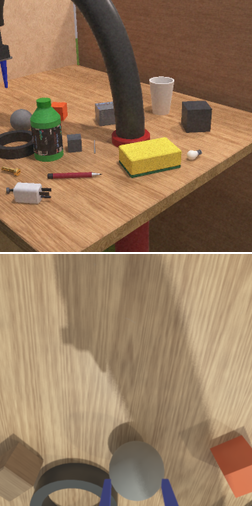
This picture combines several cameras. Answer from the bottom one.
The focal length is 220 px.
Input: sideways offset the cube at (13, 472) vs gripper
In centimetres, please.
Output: 11.5 centimetres to the left
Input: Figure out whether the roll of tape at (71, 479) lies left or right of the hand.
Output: Left
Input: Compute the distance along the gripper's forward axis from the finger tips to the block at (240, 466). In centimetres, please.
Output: 6.4 centimetres
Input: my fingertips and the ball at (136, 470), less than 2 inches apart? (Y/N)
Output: N
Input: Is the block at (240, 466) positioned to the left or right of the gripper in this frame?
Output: Right
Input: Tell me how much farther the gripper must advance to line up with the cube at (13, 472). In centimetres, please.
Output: 6.5 centimetres
